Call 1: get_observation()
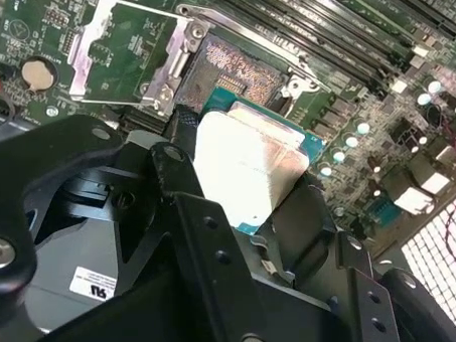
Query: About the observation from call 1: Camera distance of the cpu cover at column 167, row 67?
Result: It's 252 millimeters away.
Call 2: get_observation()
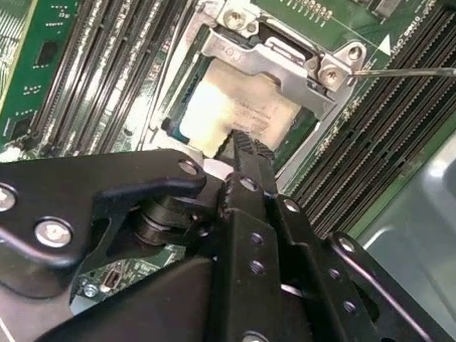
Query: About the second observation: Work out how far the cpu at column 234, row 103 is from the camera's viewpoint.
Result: 170 millimeters.
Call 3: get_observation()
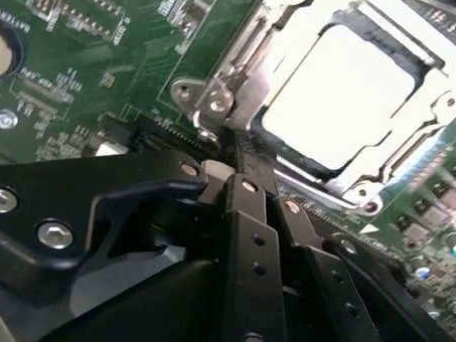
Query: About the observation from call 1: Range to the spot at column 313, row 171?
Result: The depth is 300 millimeters.
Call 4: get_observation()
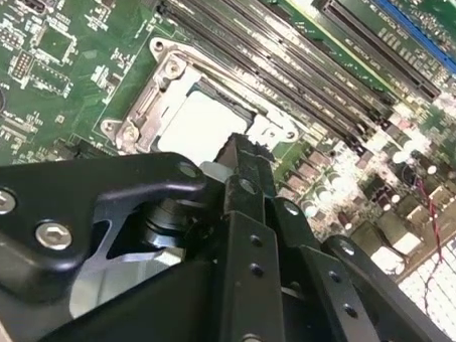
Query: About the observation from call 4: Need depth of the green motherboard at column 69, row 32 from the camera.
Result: 207 millimeters.
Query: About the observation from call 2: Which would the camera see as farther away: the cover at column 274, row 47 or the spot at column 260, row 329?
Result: The cover at column 274, row 47.
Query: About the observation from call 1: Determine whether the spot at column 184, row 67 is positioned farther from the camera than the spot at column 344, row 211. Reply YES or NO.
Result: NO
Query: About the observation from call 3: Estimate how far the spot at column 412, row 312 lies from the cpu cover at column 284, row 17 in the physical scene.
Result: Looks like 94 millimeters.
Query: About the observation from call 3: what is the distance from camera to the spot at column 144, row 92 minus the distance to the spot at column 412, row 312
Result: About 47 millimeters further away.
